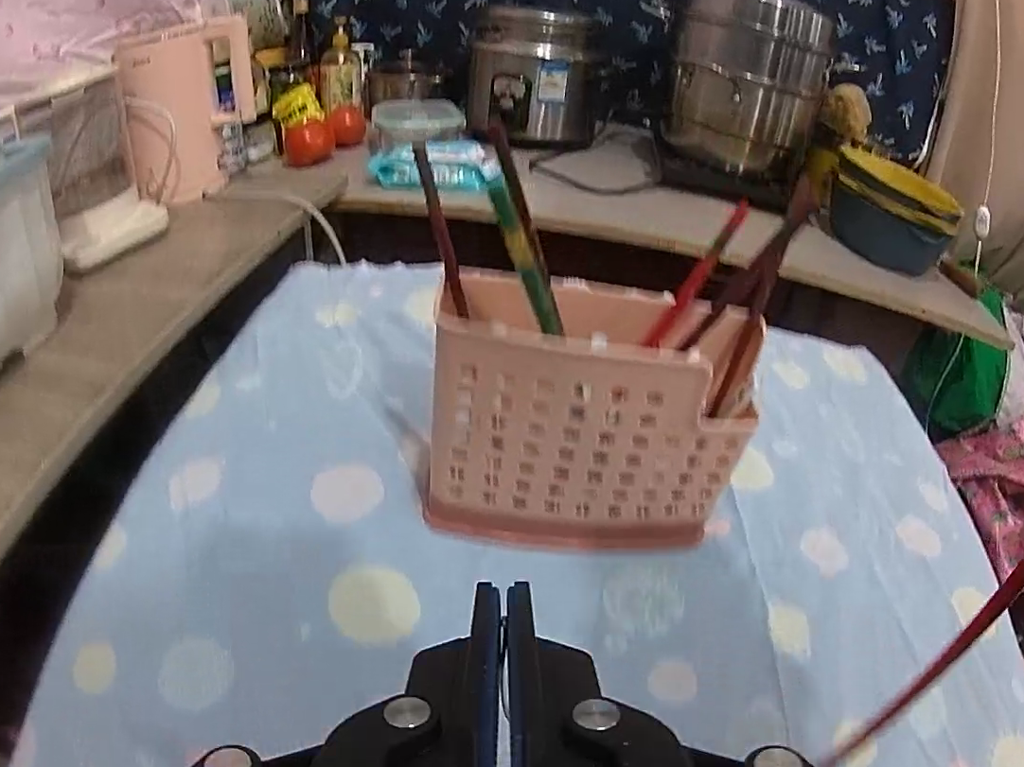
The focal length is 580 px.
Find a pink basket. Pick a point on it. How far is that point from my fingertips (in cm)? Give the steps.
Where the fingertips would meet: at (502, 597), depth ≈ 13.1 cm
Pink basket: at (578, 441), depth ≈ 30.5 cm
Ahead = object depth - fingertip depth = 30.5 - 13.1 = 17.4 cm
Right of the fingertips ≈ 4.0 cm
Down from the fingertips ≈ -3.7 cm
Straight-line distance = sqrt(ahead^2 + right^2 + down^2) = sqrt(17.4^2 + 4.0^2 + (-3.7)^2) = 18.2 cm
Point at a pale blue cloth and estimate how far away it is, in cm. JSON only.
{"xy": [268, 577], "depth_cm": 32.3}
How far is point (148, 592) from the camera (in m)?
0.30
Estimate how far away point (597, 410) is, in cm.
29.1
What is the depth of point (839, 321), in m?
0.83
